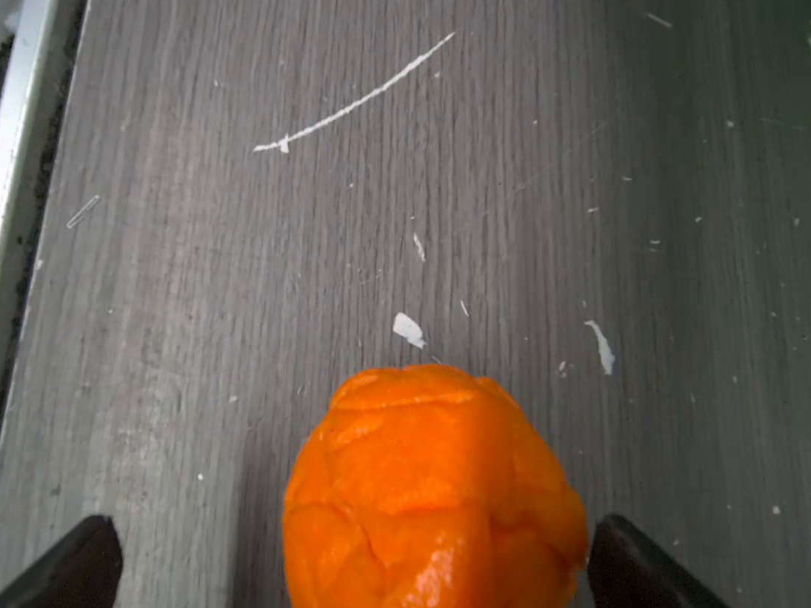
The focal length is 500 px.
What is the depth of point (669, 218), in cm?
16.3
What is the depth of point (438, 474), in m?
0.090
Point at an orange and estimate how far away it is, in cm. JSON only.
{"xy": [435, 517], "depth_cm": 8.5}
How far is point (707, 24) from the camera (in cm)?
17.9
